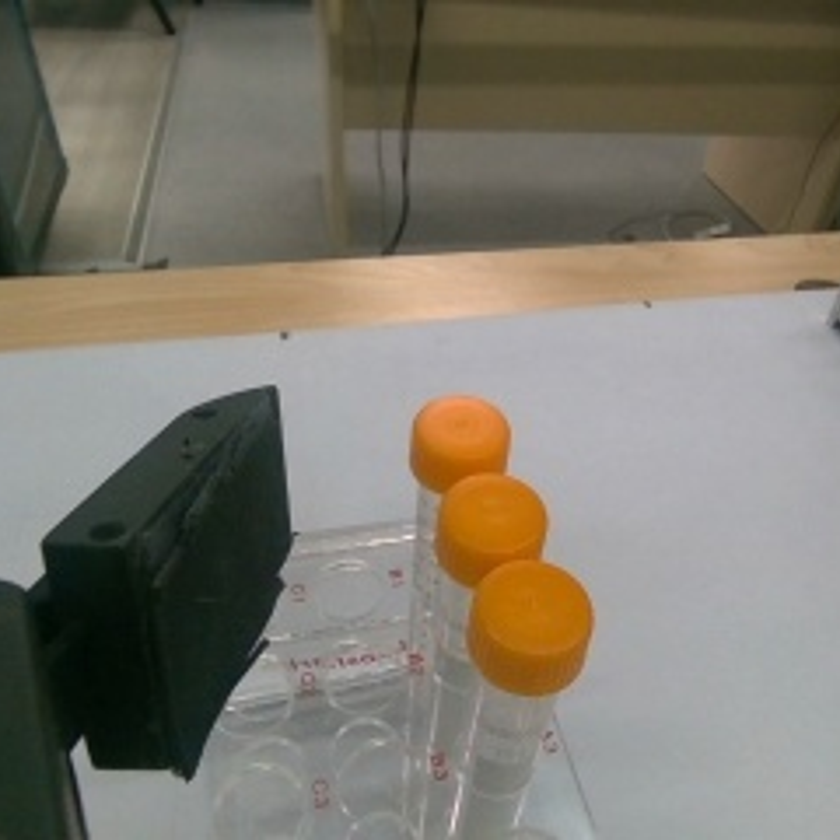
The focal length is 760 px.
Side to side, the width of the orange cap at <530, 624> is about 2 cm.
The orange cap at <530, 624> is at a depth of 12 cm.
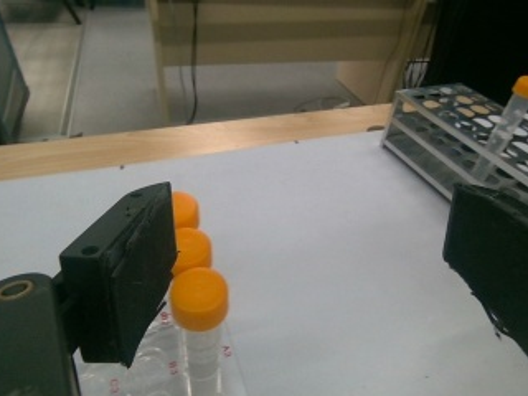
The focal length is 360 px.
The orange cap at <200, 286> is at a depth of 13 cm.
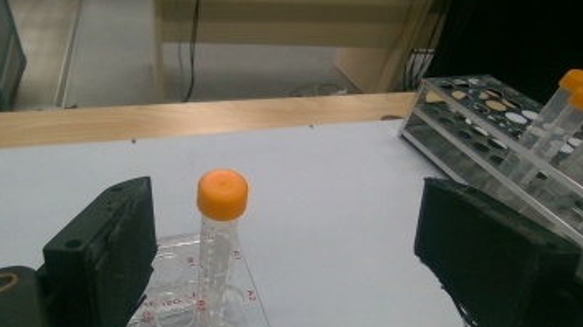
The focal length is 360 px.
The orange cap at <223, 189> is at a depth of 14 cm.
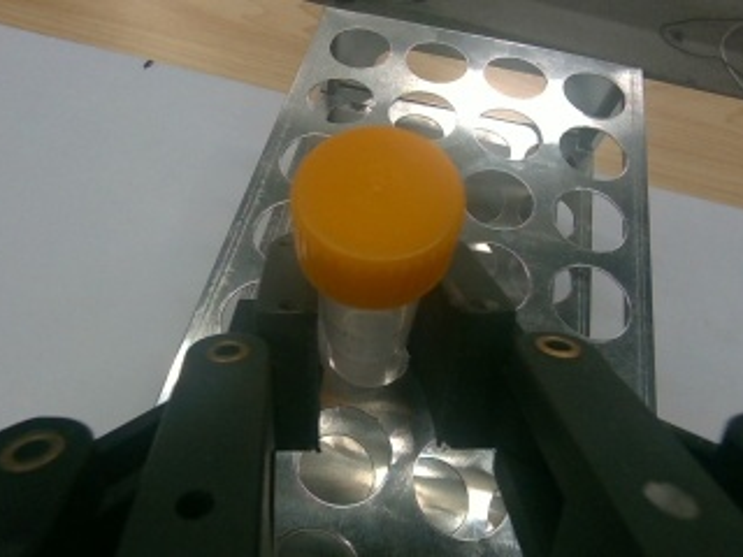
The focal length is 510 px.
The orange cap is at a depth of 5 cm.
